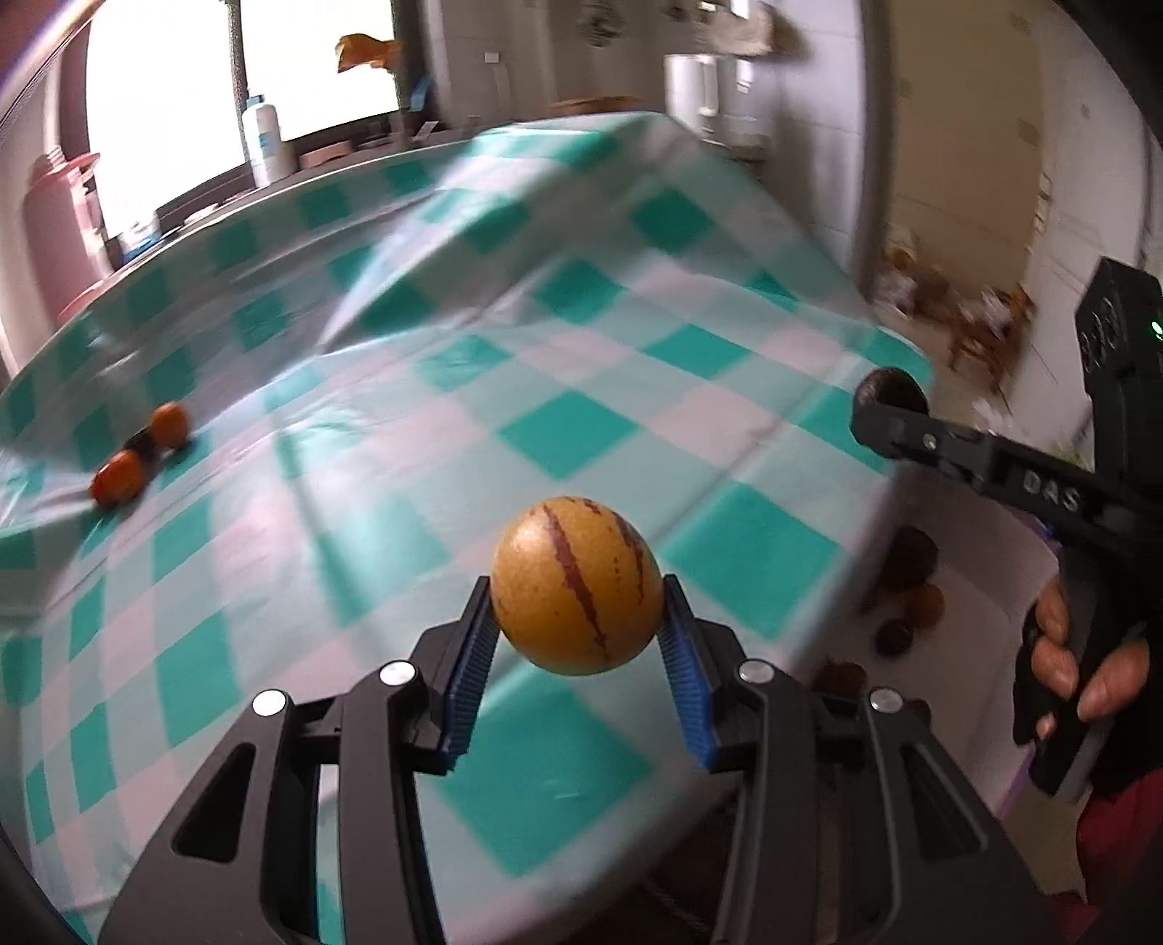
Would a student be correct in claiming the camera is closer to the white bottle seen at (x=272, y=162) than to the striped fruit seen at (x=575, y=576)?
No
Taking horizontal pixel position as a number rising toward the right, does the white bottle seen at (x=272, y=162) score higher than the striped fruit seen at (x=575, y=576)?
No
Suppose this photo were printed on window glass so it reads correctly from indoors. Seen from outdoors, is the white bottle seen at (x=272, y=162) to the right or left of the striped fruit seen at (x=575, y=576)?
Right
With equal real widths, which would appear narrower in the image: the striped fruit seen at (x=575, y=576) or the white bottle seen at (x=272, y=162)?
The white bottle
